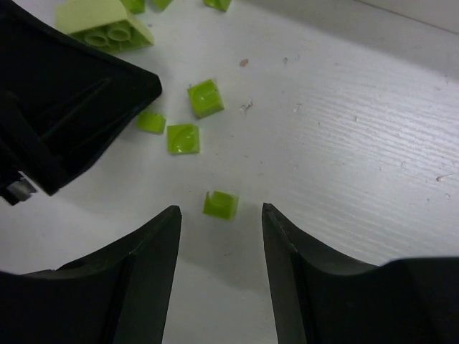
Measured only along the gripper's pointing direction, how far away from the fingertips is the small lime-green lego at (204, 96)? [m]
roughly 0.060 meters
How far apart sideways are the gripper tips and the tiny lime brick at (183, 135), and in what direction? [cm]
2.2 centimeters left
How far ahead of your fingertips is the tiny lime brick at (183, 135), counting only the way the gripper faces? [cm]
roughly 4.5 centimeters
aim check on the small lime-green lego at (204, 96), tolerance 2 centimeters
no
